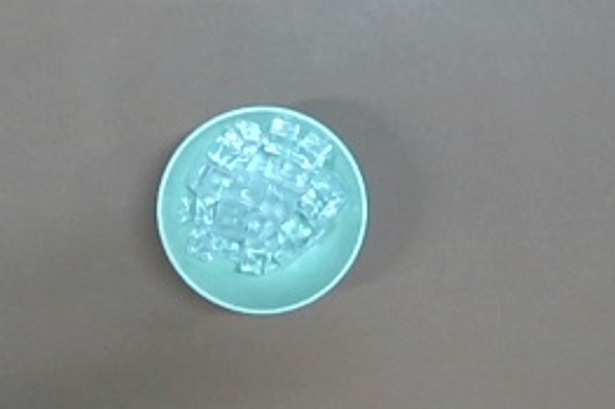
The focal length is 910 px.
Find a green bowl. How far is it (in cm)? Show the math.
Pixel: (270, 295)
Opposite edges: (169, 163), (355, 256)
Span in the image = sqrt((355 - 169)**2 + (256 - 163)**2) = 208 px
True span ~ 13.5 cm
Depth = focal length * true span / span in the image = 910 * 13.5 / 208 = 59.1 cm
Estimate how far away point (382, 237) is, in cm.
63.6
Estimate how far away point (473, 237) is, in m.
0.638
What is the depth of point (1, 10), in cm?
60.7
